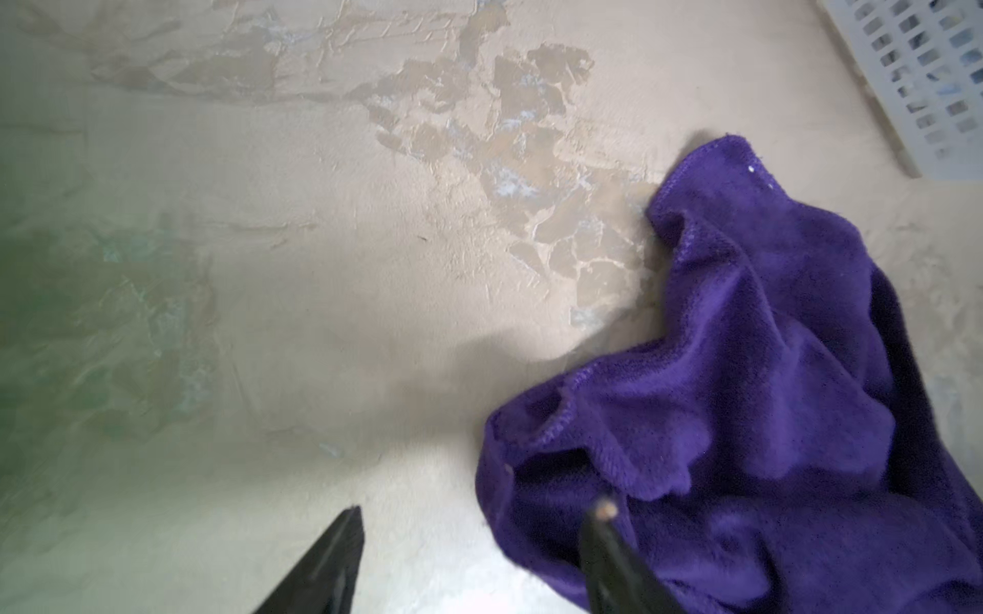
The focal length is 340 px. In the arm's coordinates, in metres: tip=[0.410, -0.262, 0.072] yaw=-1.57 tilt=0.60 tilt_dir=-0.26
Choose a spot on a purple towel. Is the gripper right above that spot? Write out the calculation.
Purple towel: at (755, 433)
Spot straight below the gripper: (445, 437)
Offset right in the image ≈ 0.127 m
Offset up in the image ≈ 0.002 m
Image right, in the arm's axes = (cos(yaw), sin(yaw)) = (cos(-1.57), sin(-1.57)) = (0.001, -1.000)
Image up, in the arm's axes = (-sin(yaw), cos(yaw)) = (1.000, 0.001)
Move = offset right × image right + offset up × image up = 0.127 × (0.001, -1.000) + 0.002 × (1.000, 0.001) = (0.002, -0.127) m
Goal = tip + move = (0.410, -0.262) + (0.002, -0.127) = (0.412, -0.389) m
Length of the move = √(0.002² + (-0.127)²) = 0.127 m
Lined up (within 0.02 m)? 0.127 ≥ 0.02, so no
